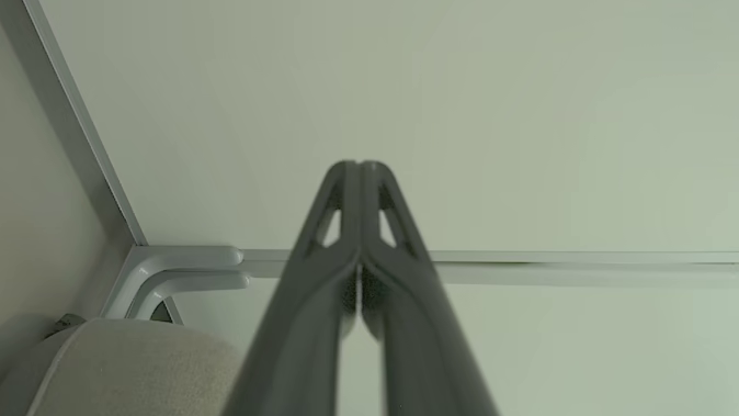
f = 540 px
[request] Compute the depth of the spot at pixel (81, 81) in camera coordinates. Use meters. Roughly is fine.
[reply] I'd say 0.68 m.
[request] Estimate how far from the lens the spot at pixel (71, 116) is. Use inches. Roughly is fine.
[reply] Looks like 28 in.
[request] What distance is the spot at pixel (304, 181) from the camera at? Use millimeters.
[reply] It's about 782 mm away.
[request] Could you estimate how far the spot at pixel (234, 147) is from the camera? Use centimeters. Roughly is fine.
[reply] Its depth is about 75 cm.
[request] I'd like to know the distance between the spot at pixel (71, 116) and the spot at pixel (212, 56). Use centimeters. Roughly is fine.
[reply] About 23 cm.
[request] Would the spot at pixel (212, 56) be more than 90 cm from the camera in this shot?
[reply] No.
